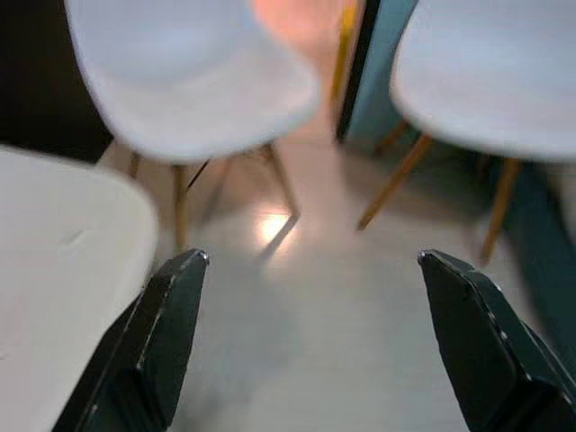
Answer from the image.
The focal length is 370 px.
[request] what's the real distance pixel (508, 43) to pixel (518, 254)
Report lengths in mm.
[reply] 528
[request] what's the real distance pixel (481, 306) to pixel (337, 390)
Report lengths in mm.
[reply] 786
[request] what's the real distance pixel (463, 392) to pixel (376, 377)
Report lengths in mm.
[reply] 785
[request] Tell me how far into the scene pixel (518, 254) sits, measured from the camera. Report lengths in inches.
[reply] 38.1
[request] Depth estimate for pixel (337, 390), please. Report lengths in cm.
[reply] 78.0
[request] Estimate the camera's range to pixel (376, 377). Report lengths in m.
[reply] 0.792
